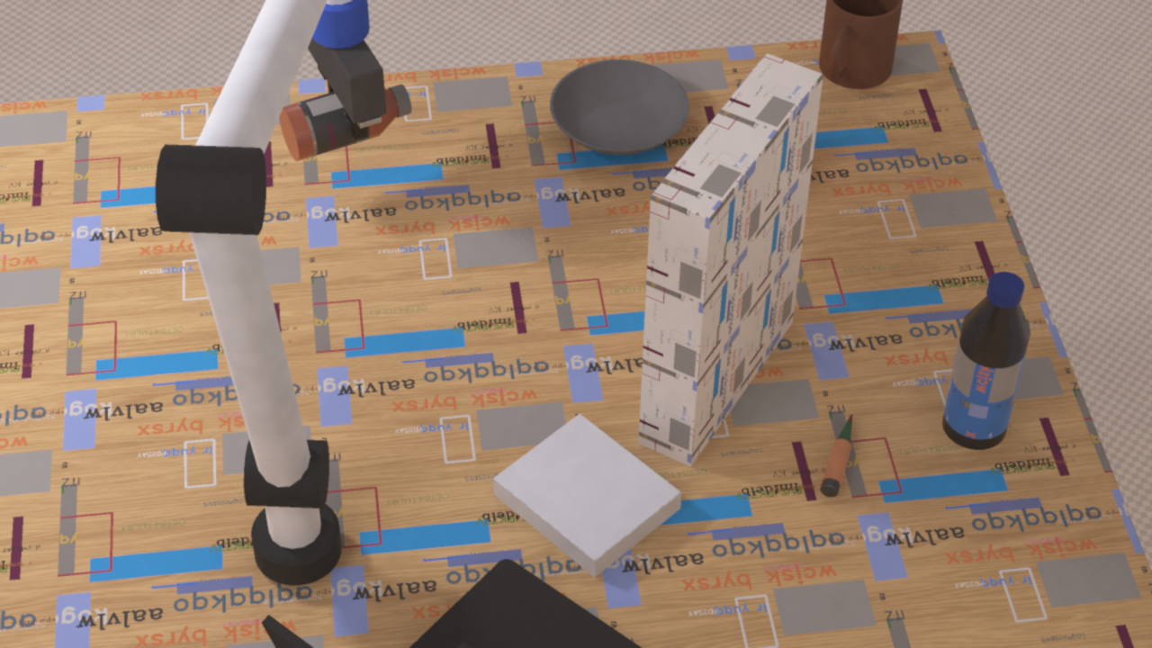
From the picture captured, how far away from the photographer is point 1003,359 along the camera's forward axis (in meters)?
1.82

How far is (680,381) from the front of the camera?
5.951 ft

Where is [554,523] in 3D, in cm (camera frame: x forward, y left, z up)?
(181.3, 1.8, -17.0)

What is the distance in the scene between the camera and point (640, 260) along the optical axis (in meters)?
2.06

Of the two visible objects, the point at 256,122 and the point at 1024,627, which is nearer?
the point at 256,122

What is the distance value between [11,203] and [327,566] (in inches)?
22.53

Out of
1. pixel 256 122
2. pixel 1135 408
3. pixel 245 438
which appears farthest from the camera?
pixel 1135 408

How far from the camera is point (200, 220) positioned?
1359 mm

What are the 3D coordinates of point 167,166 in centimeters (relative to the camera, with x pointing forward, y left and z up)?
(135.4, 26.0, 10.0)

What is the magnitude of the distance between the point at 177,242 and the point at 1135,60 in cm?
184.7

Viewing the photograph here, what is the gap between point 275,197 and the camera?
6.946 feet

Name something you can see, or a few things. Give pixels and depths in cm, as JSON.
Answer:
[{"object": "mug", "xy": [859, 41], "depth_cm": 219.2}, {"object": "box", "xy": [587, 494], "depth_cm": 183.4}]

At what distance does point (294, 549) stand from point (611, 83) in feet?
2.24

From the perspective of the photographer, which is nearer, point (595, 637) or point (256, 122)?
point (256, 122)

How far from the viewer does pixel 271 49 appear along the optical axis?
5.069 feet

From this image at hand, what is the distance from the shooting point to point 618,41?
3385 mm

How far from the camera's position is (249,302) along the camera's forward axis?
1.47 metres

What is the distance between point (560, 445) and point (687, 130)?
46.0cm
